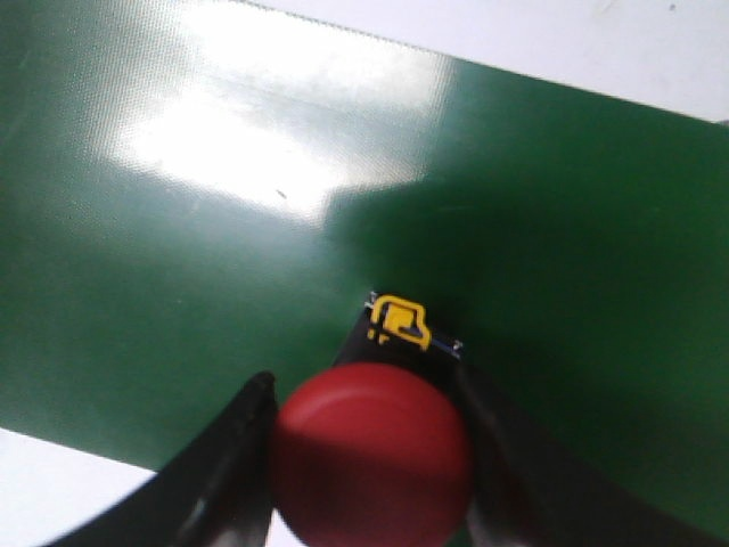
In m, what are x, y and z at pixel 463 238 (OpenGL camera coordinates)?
(0.031, 0.007, -0.169)

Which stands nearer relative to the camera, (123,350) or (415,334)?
(415,334)

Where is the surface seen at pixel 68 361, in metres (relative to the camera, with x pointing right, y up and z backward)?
(-0.093, -0.032, -0.180)

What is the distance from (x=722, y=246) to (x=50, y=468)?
28.4cm

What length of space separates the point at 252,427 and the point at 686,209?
0.462ft

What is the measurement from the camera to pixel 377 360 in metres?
0.12

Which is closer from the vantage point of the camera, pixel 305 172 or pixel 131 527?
pixel 131 527

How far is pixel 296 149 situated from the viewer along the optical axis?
16.9 centimetres

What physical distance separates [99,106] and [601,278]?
0.16m

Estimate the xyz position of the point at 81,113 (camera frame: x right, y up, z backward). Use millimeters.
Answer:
(-85, 45, -172)

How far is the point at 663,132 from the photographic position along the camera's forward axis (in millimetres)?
163

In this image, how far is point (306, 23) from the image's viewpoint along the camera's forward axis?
166 millimetres

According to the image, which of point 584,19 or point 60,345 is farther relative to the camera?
point 584,19

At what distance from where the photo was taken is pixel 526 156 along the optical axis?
6.51 inches

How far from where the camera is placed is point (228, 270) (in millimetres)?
174

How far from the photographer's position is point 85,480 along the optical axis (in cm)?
26.0

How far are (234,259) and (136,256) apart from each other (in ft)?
0.10

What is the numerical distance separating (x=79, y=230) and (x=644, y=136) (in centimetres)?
17.2

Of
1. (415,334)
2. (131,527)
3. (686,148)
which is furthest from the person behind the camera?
(686,148)

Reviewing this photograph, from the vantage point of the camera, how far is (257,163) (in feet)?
0.56

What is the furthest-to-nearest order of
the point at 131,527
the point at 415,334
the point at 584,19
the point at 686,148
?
the point at 584,19, the point at 686,148, the point at 415,334, the point at 131,527

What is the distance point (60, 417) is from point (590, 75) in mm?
234

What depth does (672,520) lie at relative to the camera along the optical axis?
0.06 metres
